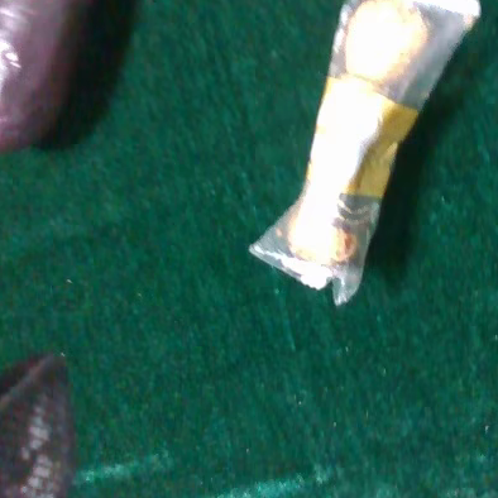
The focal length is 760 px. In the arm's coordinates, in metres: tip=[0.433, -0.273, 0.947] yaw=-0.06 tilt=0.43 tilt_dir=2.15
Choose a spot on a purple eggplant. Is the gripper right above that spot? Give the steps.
Purple eggplant: at (20, 49)
Going straight down, the gripper lands at: (480, 253)
Offset right in the picture: about -0.197 m
Offset up in the picture: about 0.092 m
Picture right, in the arm's axes = (cos(yaw), sin(yaw)) = (cos(-0.06), sin(-0.06)) = (0.998, -0.060)
Picture up, in the arm's axes = (-sin(yaw), cos(yaw)) = (0.060, 0.998)
Move = offset right * picture right + offset up * picture up = -0.197 * (0.998, -0.060) + 0.092 * (0.060, 0.998) = (-0.191, 0.104) m
Goal = tip + move = (0.433, -0.273) + (-0.191, 0.104) = (0.242, -0.169) m
Distance to move = sqrt((-0.191)^2 + 0.104^2) = 0.217 m
Lined up (within 0.02 m)? 0.217 >= 0.02, so no
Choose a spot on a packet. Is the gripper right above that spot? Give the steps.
Packet: at (405, 22)
Going straight down, the gripper lands at: (480, 253)
Offset right in the picture: about -0.028 m
Offset up in the picture: about 0.099 m
Picture right, in the arm's axes = (cos(yaw), sin(yaw)) = (cos(-0.06), sin(-0.06)) = (0.998, -0.060)
Picture up, in the arm's axes = (-sin(yaw), cos(yaw)) = (0.060, 0.998)
Move = offset right * picture right + offset up * picture up = -0.028 * (0.998, -0.060) + 0.099 * (0.060, 0.998) = (-0.022, 0.100) m
Goal = tip + move = (0.433, -0.273) + (-0.022, 0.100) = (0.411, -0.173) m
Distance to move = sqrt((-0.022)^2 + 0.100^2) = 0.102 m
Lined up (within 0.02 m)? 0.102 >= 0.02, so no
